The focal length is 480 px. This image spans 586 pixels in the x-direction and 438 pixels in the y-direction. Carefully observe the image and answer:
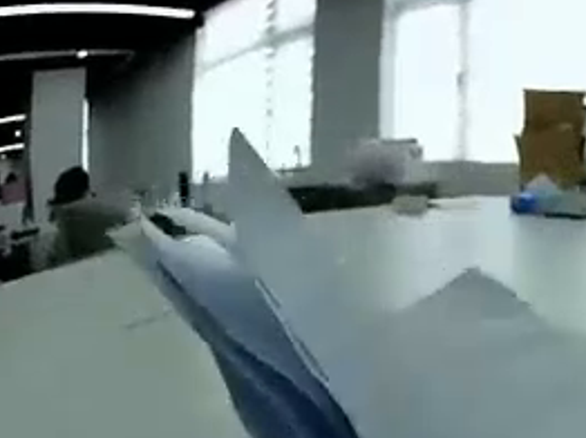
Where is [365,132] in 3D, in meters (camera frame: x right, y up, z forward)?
(0.467, 0.594, 3.198)

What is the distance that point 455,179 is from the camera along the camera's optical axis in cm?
273.9

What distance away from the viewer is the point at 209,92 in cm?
460.6

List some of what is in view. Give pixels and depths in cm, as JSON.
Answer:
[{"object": "cardboard box", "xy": [560, 137], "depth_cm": 149.3}]

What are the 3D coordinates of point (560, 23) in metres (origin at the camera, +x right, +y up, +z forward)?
(1.343, 1.197, 2.201)

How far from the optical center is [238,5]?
4.30 meters

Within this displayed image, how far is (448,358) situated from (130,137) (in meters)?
6.33

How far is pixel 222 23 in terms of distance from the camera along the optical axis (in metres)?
4.46

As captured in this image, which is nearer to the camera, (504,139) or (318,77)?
(504,139)

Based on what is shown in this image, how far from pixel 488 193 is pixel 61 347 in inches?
102.07

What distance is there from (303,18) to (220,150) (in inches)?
57.17

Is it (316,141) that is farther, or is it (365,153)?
(316,141)

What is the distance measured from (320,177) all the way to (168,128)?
8.156 feet

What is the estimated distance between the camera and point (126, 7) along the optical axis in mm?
3780

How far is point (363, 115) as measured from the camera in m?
3.20

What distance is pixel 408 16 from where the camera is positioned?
2943 millimetres

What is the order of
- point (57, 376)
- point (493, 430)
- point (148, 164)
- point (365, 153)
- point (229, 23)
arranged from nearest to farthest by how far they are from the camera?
point (493, 430) → point (57, 376) → point (365, 153) → point (229, 23) → point (148, 164)

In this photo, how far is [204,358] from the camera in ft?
0.99
